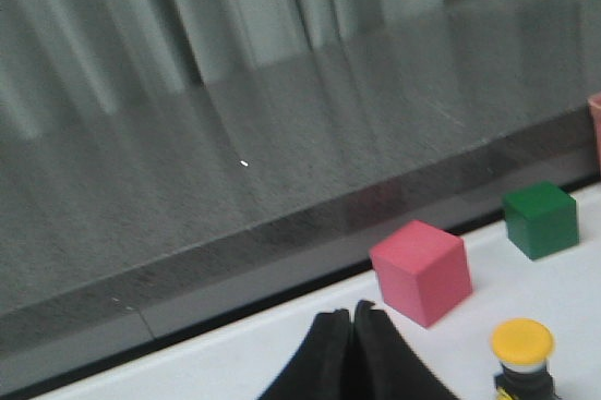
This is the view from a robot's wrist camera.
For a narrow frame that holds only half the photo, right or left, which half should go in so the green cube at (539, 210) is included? Right.
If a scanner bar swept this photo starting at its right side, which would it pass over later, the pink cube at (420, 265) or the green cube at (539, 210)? The pink cube.
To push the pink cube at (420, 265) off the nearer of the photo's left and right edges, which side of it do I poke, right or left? Left.
